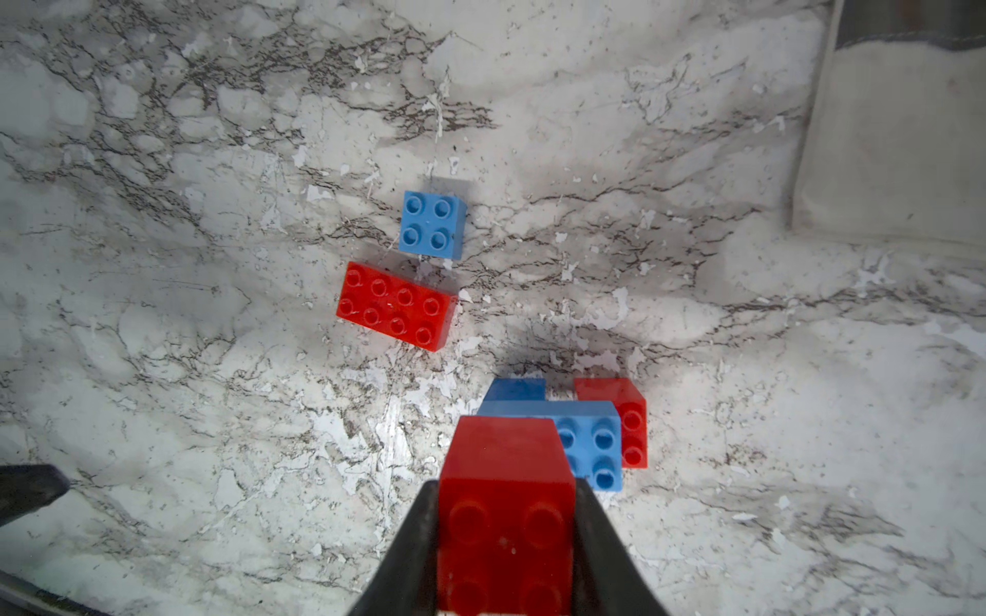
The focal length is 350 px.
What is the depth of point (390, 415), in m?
0.224
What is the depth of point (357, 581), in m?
0.235
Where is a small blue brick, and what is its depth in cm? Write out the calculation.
Pixel: (433, 219)
Endpoints: (401, 221), (463, 229)
Apparent span = sqrt((463 - 401)^2 + (229 - 221)^2) = 63 px
Actual span ≈ 3.5 cm
Distance from the camera = focal length * actual span / apparent span = 350 * 3.5 / 63 = 19.4 cm
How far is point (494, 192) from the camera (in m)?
0.206
